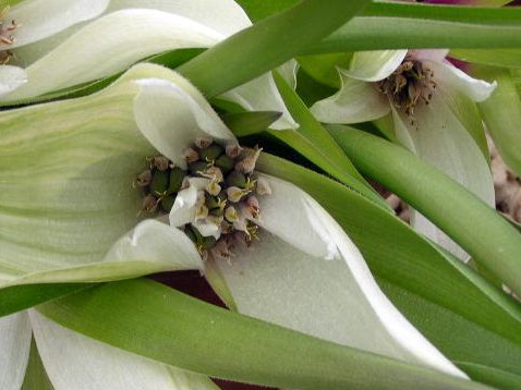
- viewer distance to the white flower in background at pixel (417,116): 11.2 inches
- the green leaf at pixel (318,144) depth from viewpoint: 9.4 inches
- est. distance the white flower in background at pixel (417,116) to the green leaf at pixel (318,144): 2.1 inches
